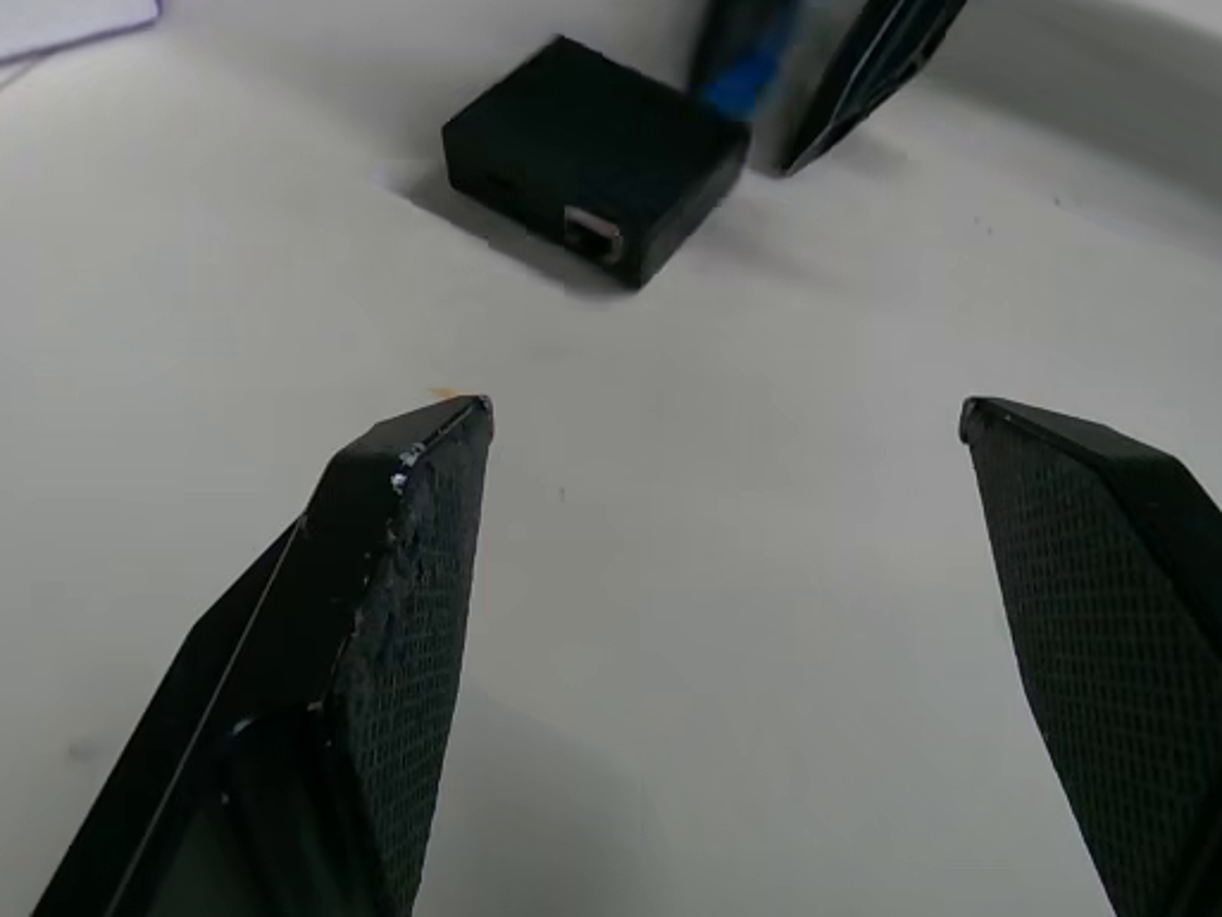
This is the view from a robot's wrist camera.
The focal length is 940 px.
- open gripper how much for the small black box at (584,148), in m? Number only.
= 0.056
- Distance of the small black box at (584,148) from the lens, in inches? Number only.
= 8.0
